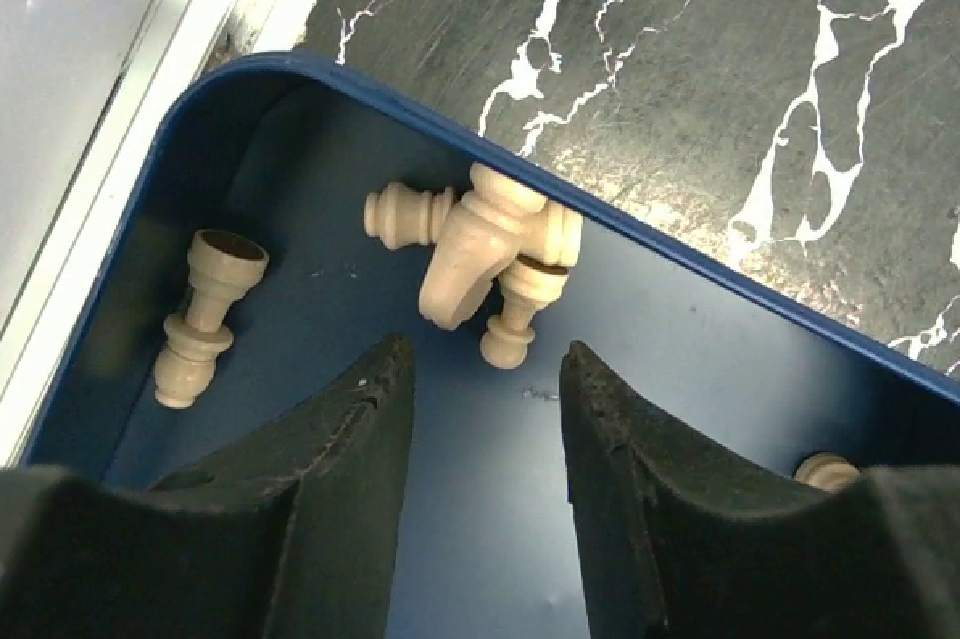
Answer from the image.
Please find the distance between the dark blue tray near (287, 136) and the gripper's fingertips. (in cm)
6.9 centimeters

